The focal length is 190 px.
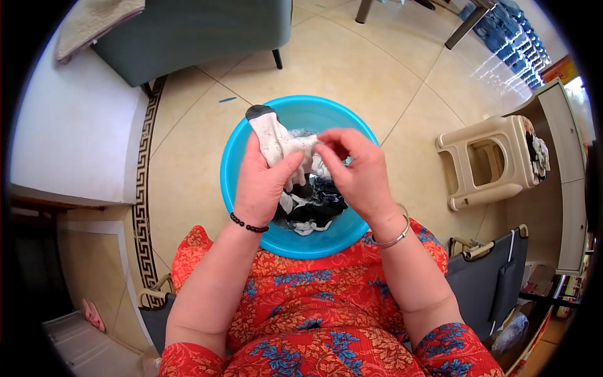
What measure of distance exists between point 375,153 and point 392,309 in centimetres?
31.2

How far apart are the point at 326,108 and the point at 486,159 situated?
111.5 centimetres

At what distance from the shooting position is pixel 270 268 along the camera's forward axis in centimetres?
35.9

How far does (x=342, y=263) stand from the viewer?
1.283 ft

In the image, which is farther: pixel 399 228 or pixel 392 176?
pixel 392 176

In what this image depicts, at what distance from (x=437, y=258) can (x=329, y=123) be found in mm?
362

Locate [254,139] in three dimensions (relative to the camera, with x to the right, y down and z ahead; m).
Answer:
(-0.067, -0.066, 0.243)

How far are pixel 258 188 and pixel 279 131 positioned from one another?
0.09m

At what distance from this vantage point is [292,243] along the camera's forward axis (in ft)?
1.41

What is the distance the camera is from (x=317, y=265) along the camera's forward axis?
39.6 centimetres

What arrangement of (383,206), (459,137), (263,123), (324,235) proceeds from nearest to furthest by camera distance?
(383,206)
(263,123)
(324,235)
(459,137)

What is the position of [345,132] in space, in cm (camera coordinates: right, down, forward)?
(4.6, -6.7, 21.6)

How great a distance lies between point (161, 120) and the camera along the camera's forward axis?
28.57 inches

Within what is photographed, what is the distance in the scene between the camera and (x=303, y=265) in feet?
1.30

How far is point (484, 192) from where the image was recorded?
0.60 meters

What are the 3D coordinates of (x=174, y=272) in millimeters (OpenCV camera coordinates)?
(-226, 144, 256)

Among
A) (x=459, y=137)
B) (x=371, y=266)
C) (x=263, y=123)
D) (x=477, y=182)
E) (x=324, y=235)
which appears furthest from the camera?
(x=477, y=182)

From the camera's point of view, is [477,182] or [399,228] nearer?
[399,228]

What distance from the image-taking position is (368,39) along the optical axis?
34.05 inches

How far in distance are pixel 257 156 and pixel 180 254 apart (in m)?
0.23

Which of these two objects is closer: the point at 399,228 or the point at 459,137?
the point at 399,228

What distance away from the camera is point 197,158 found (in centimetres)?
72.8

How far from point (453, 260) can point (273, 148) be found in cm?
64.5
